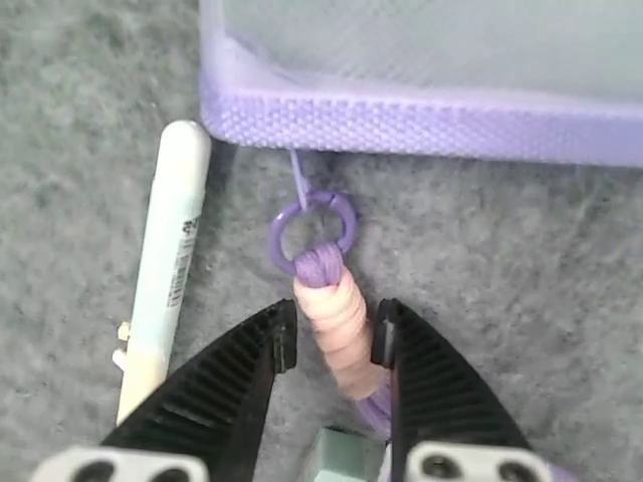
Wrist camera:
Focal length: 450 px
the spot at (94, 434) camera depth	16.0cm
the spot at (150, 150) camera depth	11.1cm
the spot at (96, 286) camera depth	13.1cm
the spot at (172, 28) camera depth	9.9cm
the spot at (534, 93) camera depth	9.8cm
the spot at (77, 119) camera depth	10.9cm
